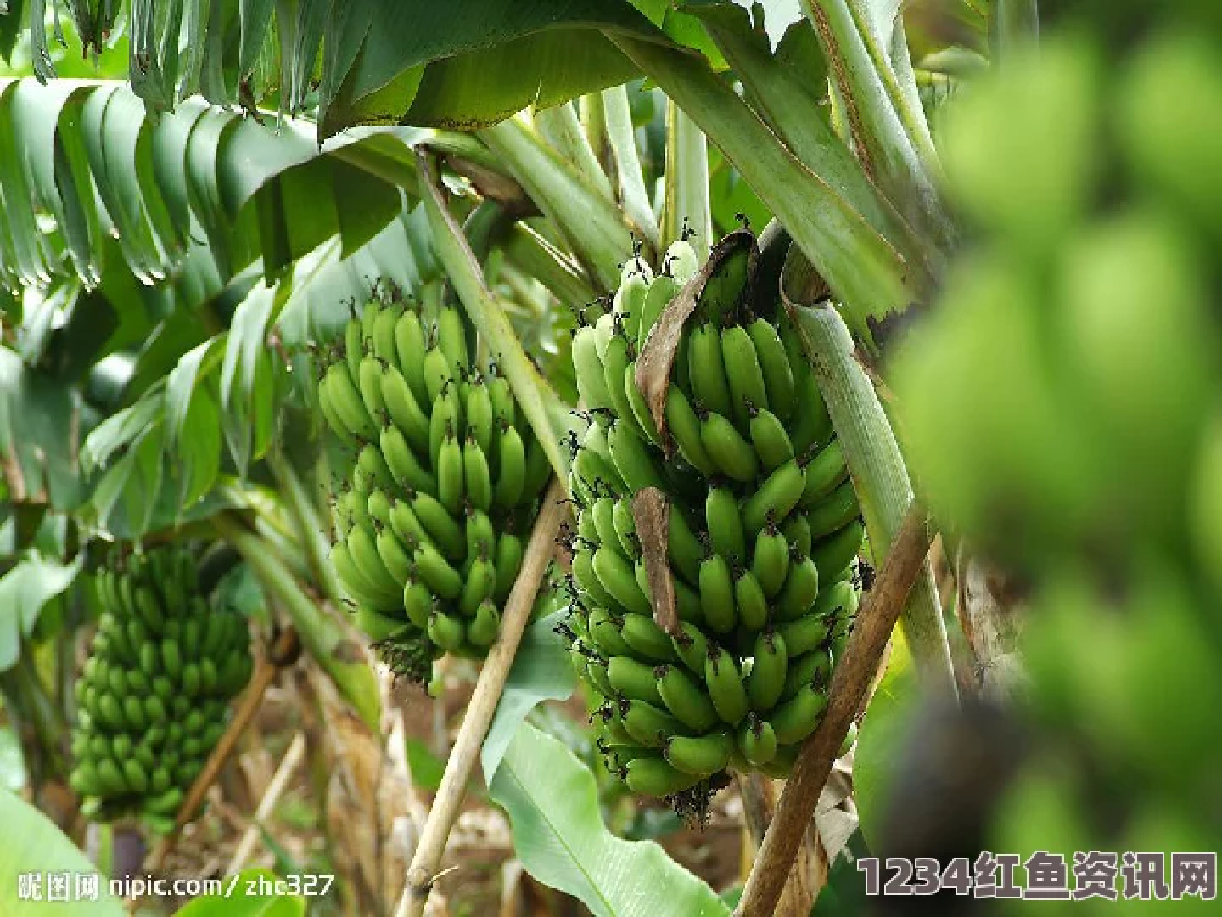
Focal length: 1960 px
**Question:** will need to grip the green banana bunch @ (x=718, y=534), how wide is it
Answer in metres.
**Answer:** 0.37 m

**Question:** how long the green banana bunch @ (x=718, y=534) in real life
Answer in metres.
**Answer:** 0.72 m

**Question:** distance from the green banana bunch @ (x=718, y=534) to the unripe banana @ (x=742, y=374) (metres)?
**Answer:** 0.21 m

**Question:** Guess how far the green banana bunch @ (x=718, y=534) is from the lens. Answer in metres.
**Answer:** 2.55 m

